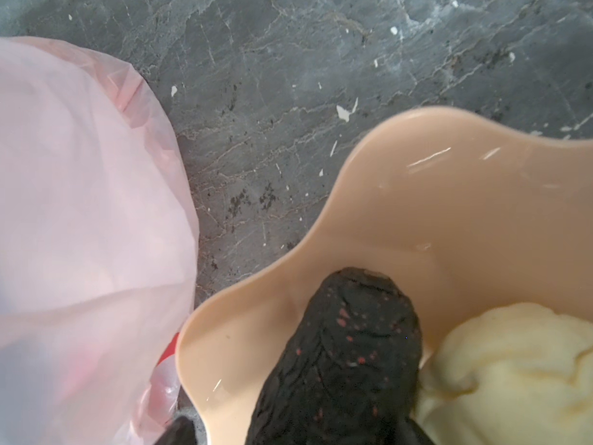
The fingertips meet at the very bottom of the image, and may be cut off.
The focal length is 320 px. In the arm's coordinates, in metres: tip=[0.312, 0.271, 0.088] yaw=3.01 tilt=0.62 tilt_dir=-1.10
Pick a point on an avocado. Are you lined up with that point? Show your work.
Avocado: pixel (328, 383)
Where the gripper would land if lowered straight down: (293, 429)
Offset right in the picture ≈ 0.009 m
Offset up in the picture ≈ 0.013 m
Picture right, in the arm's axes = (cos(yaw), sin(yaw)) = (cos(3.01), sin(3.01)) = (-0.991, 0.131)
Picture up, in the arm's axes = (-sin(yaw), cos(yaw)) = (-0.131, -0.991)
Move = offset right × picture right + offset up × picture up = 0.009 × (-0.991, 0.131) + 0.013 × (-0.131, -0.991) = (-0.011, -0.012) m
Goal = tip + move = (0.312, 0.271) + (-0.011, -0.012) = (0.301, 0.259) m
Distance to move = √((-0.011)² + (-0.012)²) = 0.016 m
Lined up (within 0.02 m)? 0.016 < 0.02, so yes
